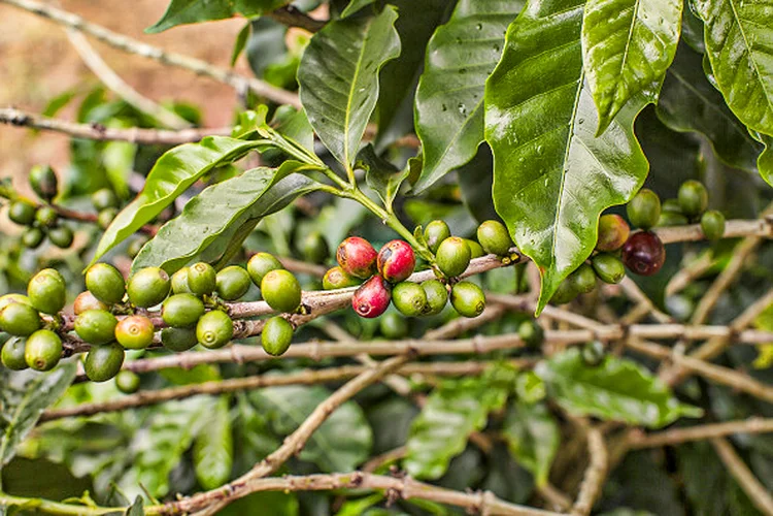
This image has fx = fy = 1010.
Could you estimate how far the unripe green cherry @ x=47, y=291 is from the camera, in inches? The camera is 11.7in from the unripe green cherry @ x=47, y=291.
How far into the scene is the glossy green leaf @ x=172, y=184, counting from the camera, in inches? The depth is 13.2in.
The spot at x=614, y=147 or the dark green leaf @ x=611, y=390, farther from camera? The more distant is the dark green leaf @ x=611, y=390.
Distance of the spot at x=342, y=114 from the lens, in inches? Its depth is about 13.6in.
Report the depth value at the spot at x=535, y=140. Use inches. That's 11.9in.
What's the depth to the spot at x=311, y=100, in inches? I'd say 13.6in.
